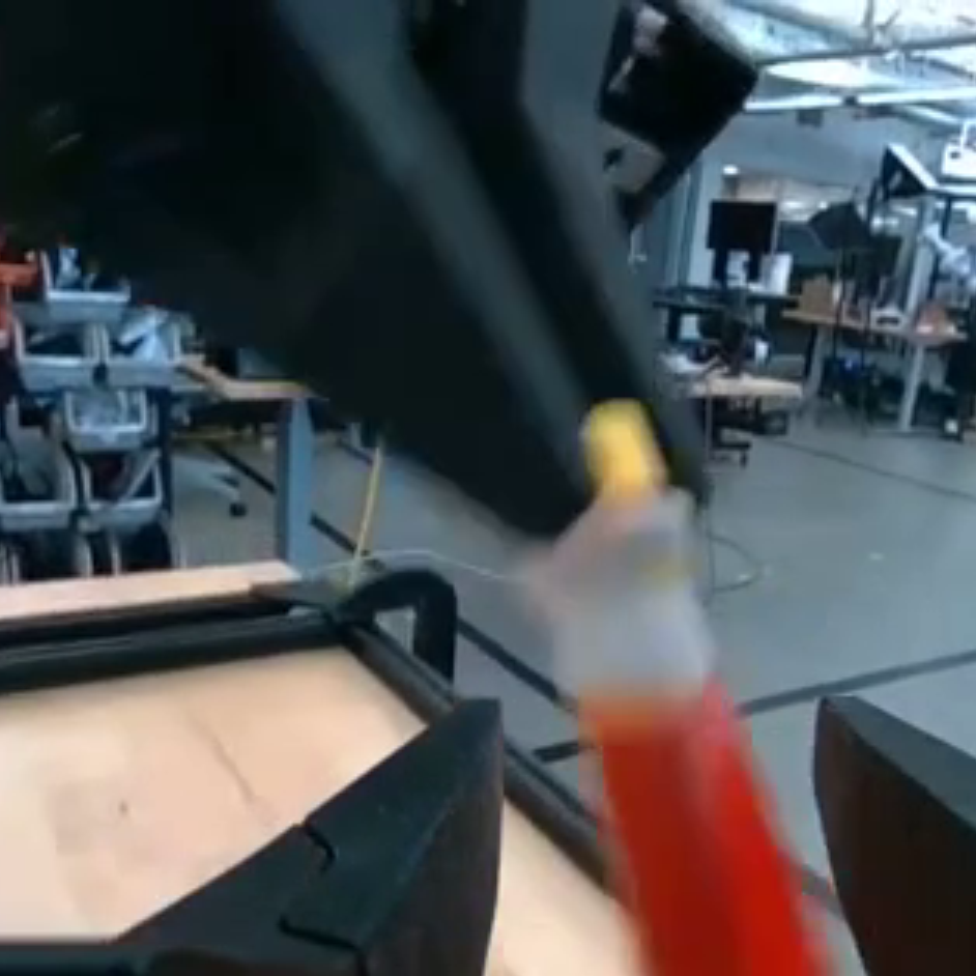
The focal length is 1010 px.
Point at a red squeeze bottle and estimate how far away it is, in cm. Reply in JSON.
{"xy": [710, 887], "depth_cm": 9.8}
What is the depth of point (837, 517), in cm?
455.2
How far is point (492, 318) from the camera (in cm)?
9.9
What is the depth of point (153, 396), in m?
2.091
